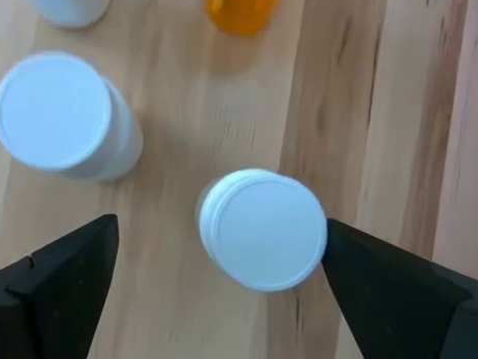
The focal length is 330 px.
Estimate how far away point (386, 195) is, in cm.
17.2
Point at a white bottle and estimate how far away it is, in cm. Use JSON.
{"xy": [72, 8], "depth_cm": 15.0}
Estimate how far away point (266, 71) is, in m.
0.172
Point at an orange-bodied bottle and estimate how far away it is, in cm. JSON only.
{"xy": [240, 9], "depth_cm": 15.4}
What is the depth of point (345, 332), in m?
0.169
